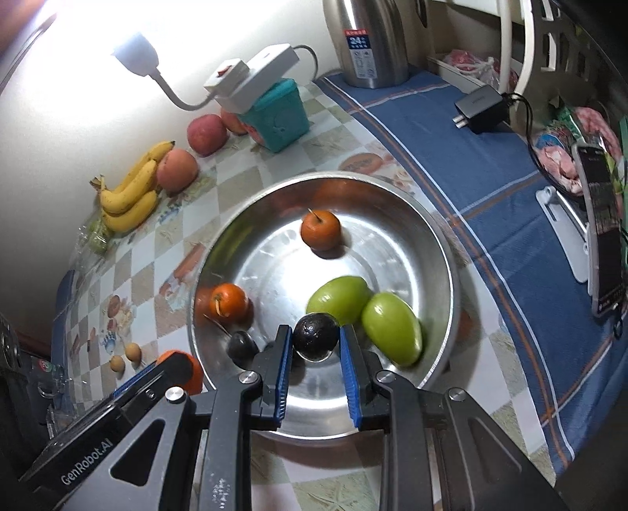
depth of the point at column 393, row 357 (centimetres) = 15.3
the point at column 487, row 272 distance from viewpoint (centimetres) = 17.0
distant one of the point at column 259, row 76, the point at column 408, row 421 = point at column 259, row 76
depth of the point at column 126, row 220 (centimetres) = 34.5
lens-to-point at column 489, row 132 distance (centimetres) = 21.9
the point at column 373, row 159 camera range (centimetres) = 25.0
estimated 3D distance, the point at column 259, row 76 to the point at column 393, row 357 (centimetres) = 31.3
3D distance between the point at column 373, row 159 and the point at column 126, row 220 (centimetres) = 43.0
